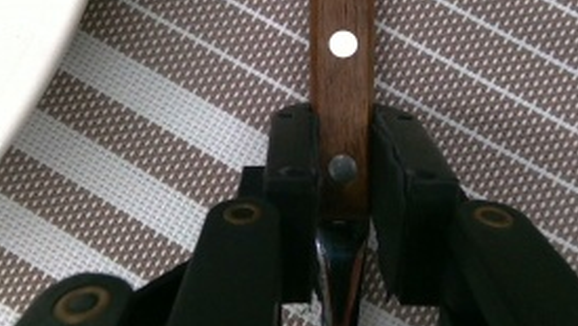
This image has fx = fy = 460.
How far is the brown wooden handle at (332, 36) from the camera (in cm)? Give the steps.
Physical size ≈ 1.2 cm
Endpoints: (311, 36), (372, 37)
Size in the image = √((372 − 311)² + (37 − 36)²) = 61 px
Distance = focal length × physical size / size in the image = 460 × 1.2 / 61 = 9.0 cm
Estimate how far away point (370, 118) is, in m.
0.089
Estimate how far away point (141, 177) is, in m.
0.113
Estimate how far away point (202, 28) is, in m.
0.115
